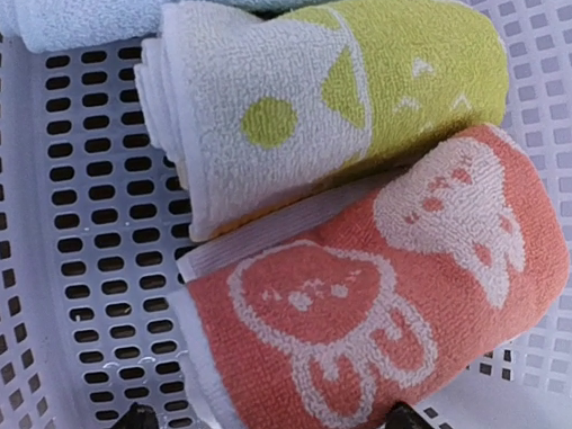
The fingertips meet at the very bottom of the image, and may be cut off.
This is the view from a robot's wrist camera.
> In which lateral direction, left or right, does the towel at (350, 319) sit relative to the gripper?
right
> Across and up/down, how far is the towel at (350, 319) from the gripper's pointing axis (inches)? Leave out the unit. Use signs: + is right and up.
0.8, 0.9
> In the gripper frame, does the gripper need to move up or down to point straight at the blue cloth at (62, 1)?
up
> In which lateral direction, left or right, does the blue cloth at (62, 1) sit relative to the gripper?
left
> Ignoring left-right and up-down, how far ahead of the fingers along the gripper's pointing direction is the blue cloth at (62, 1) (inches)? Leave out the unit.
2.0
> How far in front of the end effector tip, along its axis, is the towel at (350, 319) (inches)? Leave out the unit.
0.7
